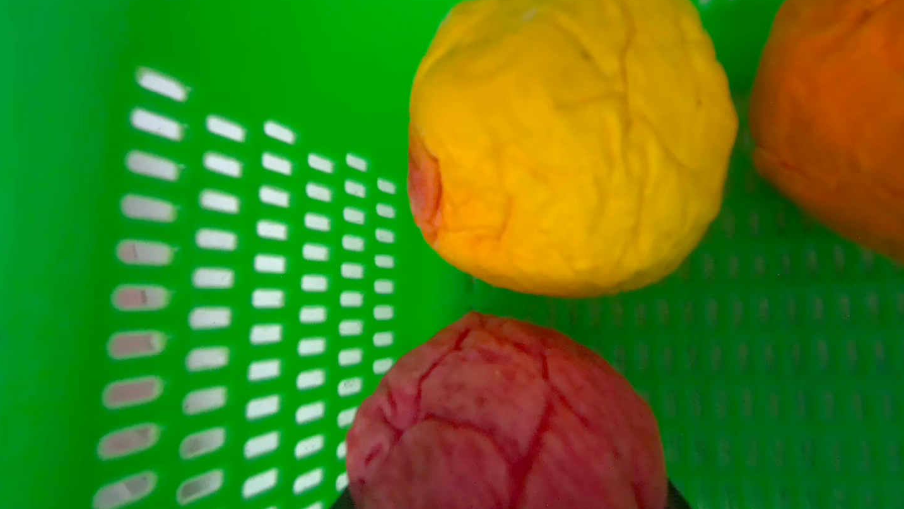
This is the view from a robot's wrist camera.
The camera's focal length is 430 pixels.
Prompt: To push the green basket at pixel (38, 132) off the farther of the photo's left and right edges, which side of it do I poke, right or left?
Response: Left.

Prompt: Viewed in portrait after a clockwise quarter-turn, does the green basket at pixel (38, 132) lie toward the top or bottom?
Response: Top.

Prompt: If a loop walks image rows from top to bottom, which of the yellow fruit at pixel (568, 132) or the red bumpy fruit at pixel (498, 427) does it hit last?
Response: The red bumpy fruit.

